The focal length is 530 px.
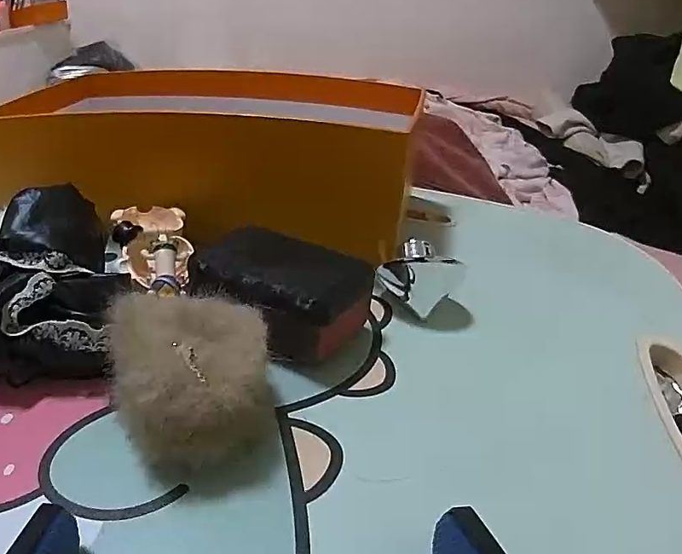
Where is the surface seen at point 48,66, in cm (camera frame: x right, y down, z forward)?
(-81.3, -66.7, 130.0)

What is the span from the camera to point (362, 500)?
0.127 m

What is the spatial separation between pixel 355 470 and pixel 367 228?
0.112m

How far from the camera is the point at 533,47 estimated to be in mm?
1245

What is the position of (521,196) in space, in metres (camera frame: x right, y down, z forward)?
(0.297, -0.140, 0.831)

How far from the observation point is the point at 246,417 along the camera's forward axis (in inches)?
4.91

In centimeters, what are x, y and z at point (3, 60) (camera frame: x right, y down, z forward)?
(-85.4, -63.4, 112.8)

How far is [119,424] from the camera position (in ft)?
0.457

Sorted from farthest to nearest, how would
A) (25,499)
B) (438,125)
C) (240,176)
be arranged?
1. (438,125)
2. (240,176)
3. (25,499)

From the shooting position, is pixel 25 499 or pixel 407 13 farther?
pixel 407 13

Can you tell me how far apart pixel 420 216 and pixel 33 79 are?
142.2 cm

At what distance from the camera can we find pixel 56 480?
11.8 centimetres

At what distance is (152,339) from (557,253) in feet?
0.765

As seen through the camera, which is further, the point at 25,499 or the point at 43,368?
the point at 43,368

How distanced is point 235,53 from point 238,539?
4.825 feet

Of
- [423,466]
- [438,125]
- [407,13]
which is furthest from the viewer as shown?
[407,13]

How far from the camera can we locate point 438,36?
128.5cm

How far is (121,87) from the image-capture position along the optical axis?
339mm

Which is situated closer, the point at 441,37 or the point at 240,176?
the point at 240,176

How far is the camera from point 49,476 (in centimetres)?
11.8

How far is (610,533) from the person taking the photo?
0.124 meters

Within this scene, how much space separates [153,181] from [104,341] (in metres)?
0.106

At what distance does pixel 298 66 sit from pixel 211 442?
1405mm
